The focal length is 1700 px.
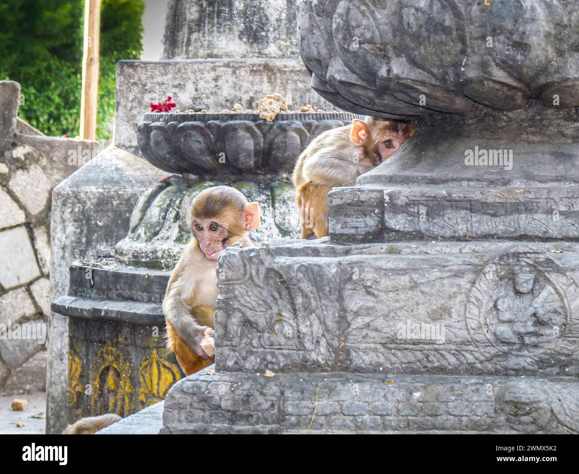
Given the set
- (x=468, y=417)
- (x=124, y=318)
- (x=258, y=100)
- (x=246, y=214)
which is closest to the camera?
(x=468, y=417)

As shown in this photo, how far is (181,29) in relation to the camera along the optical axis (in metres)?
10.7

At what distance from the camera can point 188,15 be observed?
10570 millimetres

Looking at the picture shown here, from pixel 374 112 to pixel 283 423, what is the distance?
1.19 meters

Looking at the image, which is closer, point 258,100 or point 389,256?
point 389,256

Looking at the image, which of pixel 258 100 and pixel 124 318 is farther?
pixel 258 100

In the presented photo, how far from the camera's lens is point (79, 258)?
1059 cm

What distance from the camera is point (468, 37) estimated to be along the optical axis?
4375 millimetres

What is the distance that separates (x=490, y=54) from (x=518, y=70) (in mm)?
83

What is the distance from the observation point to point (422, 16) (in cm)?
439

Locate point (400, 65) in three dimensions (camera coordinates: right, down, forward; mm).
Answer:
(296, -458, 4520)

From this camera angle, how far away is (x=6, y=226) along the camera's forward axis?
46.2 feet

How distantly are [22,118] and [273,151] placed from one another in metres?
17.6

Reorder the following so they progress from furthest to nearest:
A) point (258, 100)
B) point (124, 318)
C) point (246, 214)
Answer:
point (258, 100) > point (124, 318) > point (246, 214)

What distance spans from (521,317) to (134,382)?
183 inches

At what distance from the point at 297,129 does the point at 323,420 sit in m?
4.60

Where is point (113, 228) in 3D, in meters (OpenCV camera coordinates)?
(-1.09, -0.05, 10.54)

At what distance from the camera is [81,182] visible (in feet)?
35.0

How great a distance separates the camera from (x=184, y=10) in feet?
34.7

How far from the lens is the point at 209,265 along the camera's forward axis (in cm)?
670

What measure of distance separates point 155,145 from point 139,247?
56 cm

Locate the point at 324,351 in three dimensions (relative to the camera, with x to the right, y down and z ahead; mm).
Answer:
(93, 303, 4500)

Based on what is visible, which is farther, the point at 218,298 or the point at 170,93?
the point at 170,93
